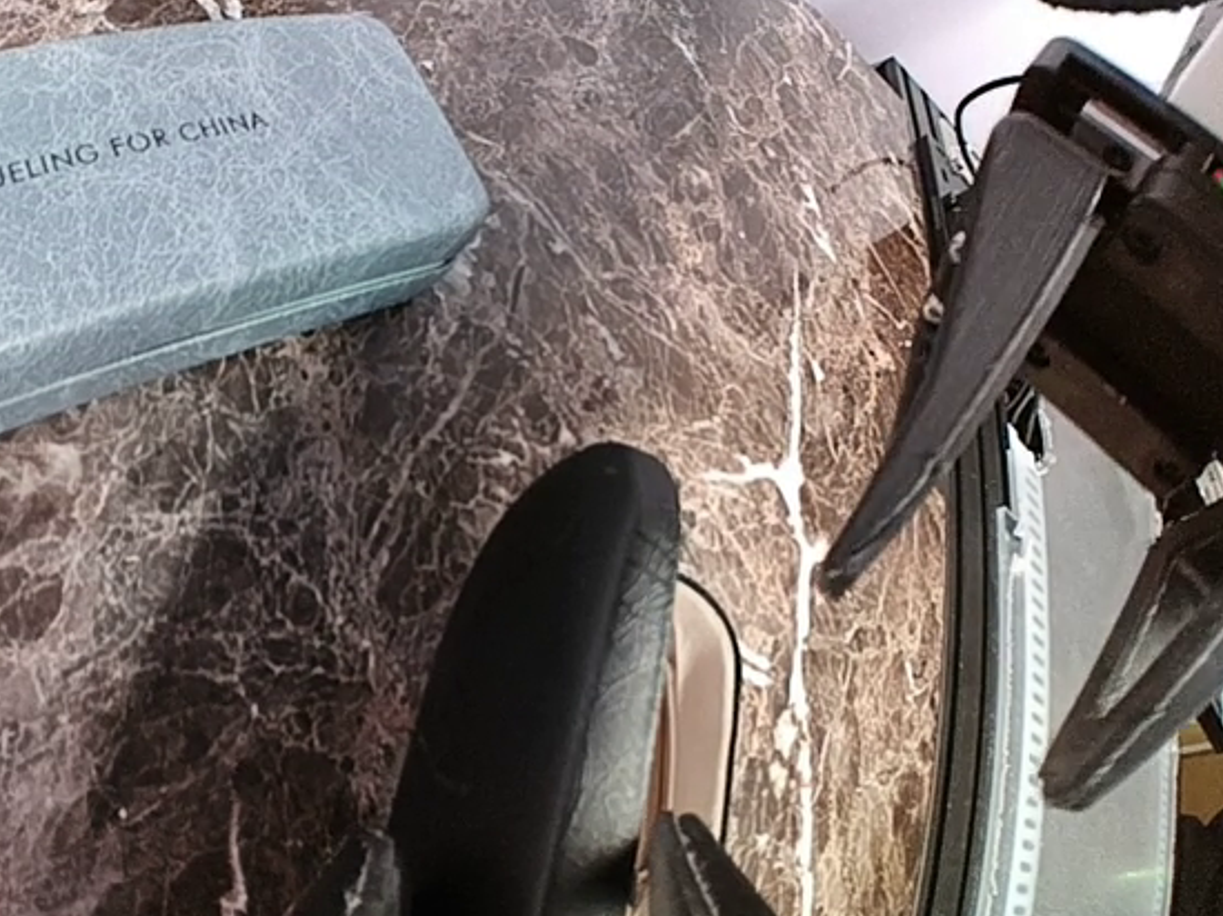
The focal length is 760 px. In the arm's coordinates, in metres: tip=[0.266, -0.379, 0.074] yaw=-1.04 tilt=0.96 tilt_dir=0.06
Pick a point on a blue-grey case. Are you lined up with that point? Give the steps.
Blue-grey case: pixel (65, 223)
Going straight down, the gripper lands at: (530, 851)
Error right in the picture ~ -0.076 m
Error up in the picture ~ 0.090 m
Picture right, in the arm's axes = (cos(yaw), sin(yaw)) = (cos(-1.04), sin(-1.04)) = (0.506, -0.862)
Picture up, in the arm's axes = (-sin(yaw), cos(yaw)) = (0.862, 0.506)
Move = error right * picture right + error up * picture up = -0.076 * (0.506, -0.862) + 0.090 * (0.862, 0.506) = (0.039, 0.111) m
Target = tip + move = (0.266, -0.379) + (0.039, 0.111) = (0.305, -0.268) m
Length of the move = sqrt(0.039**2 + 0.111**2) = 0.118 m
Lined up (within 0.02 m)? 0.118 >= 0.02, so no
